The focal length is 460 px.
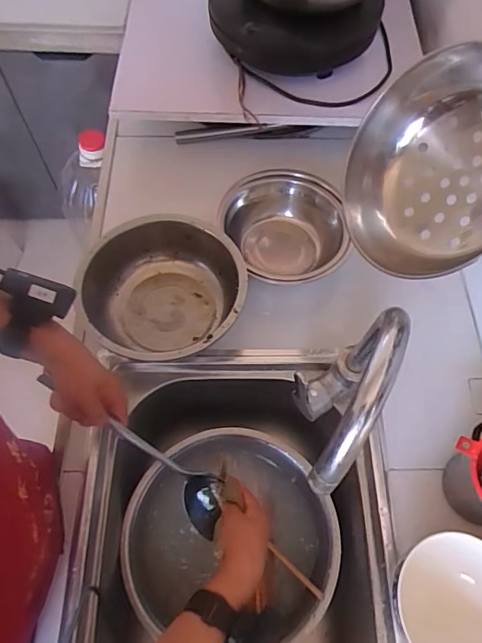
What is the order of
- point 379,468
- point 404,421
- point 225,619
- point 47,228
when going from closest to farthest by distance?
point 225,619, point 379,468, point 404,421, point 47,228

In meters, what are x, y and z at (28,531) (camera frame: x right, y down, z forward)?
(-0.154, 0.153, 0.335)

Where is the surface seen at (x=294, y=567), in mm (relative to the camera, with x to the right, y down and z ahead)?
(75, 339, 638)

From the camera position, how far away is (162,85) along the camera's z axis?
989 millimetres

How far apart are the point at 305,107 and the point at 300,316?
339 mm

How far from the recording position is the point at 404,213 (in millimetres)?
535

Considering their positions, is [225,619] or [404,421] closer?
[225,619]

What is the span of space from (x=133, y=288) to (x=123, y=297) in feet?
0.074

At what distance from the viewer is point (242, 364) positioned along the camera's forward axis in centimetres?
65.9

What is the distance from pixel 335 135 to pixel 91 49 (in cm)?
59.1

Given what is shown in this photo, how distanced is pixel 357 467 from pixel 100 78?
4.118 feet

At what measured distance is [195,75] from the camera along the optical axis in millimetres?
945

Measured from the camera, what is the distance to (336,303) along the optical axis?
0.750 meters

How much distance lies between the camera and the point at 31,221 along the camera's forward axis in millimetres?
1653

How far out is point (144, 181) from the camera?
3.132ft

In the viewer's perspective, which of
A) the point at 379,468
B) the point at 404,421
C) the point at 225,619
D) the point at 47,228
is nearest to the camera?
the point at 225,619

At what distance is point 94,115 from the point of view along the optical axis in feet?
4.342

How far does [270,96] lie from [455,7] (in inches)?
20.50

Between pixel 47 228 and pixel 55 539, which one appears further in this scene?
pixel 47 228

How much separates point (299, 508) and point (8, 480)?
47.7cm

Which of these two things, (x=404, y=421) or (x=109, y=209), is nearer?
(x=404, y=421)

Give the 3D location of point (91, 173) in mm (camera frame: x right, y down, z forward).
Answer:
(-387, -382, 1193)

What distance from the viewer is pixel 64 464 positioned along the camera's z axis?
0.597 m
